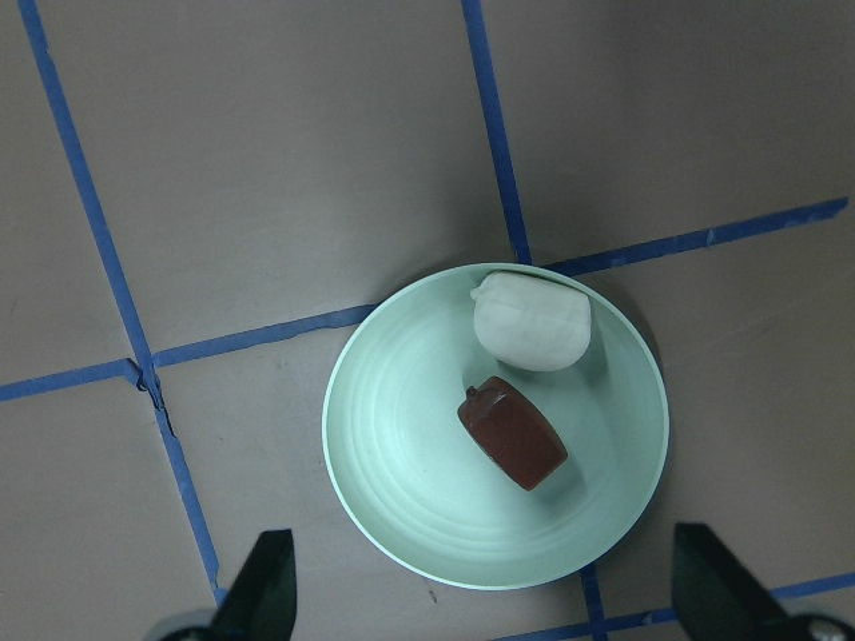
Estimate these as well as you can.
the pale green plate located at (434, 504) sideways distance from gripper:
left 0.012 meters
the pale green plate observed depth:
0.389 meters
